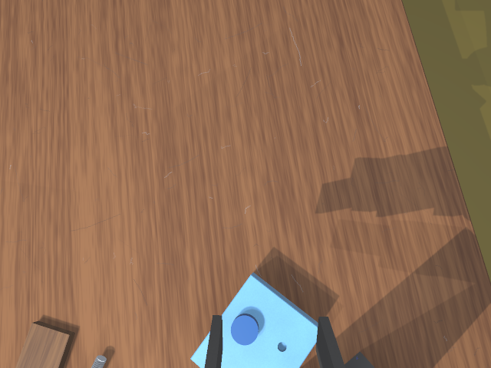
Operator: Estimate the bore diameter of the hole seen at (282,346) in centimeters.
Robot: roughly 0.6 centimetres
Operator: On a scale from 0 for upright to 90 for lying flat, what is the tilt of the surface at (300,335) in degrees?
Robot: roughly 90°
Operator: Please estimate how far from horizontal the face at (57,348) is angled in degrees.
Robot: roughly 0°
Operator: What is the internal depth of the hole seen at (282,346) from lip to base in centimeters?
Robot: roughly 0.4 centimetres
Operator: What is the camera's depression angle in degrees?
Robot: roughly 76°
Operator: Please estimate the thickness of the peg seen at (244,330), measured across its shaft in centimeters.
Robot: roughly 1.8 centimetres
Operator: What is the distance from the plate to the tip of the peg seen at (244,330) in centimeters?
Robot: roughly 0.7 centimetres
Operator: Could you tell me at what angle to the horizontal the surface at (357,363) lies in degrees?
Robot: roughly 90°
